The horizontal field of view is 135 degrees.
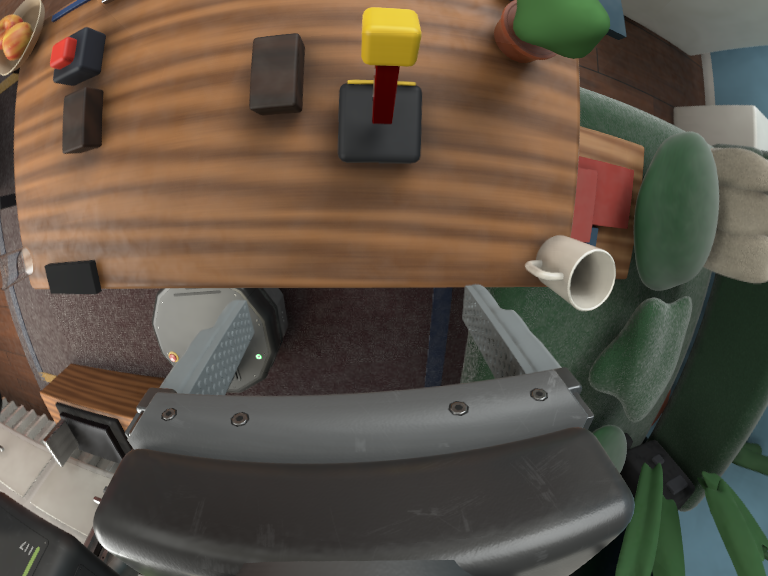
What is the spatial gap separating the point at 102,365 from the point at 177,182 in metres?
1.719

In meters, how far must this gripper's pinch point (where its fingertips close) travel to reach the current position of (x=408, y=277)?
0.309

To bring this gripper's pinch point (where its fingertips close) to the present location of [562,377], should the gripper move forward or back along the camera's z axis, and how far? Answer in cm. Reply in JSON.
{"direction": "back", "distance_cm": 7.3}

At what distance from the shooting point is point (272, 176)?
0.403m

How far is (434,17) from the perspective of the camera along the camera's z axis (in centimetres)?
33.6

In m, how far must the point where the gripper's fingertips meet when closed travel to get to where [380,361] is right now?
1.278

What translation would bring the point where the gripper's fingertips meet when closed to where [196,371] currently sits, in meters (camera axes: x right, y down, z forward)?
(-0.054, 0.019, -0.061)

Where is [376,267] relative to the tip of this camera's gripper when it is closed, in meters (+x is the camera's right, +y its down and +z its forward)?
(0.004, -0.040, 0.295)

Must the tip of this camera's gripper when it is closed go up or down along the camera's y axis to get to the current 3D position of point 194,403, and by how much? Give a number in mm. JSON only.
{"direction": "down", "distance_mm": 18}

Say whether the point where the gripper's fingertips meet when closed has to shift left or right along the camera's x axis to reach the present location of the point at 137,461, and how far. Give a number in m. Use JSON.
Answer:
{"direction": "left", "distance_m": 0.040}

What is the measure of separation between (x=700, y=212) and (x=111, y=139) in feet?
4.428

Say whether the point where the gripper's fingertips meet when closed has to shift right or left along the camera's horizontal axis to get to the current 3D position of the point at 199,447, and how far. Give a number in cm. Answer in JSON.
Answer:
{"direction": "left", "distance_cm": 2.6}

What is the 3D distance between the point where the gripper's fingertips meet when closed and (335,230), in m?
0.292

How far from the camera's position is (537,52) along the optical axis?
0.313 metres

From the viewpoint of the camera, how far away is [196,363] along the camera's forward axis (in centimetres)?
10.5

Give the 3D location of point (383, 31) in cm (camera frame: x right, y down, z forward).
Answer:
(0.0, -19.8, 19.7)

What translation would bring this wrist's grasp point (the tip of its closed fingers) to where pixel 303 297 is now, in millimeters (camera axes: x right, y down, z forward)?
(-308, 27, 1112)

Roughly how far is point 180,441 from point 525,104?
0.510 metres

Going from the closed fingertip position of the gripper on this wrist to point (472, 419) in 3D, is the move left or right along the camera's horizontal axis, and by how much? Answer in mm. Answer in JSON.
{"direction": "right", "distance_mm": 33}

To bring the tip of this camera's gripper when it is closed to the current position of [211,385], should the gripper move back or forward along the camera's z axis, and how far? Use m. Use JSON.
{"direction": "back", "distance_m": 0.055}
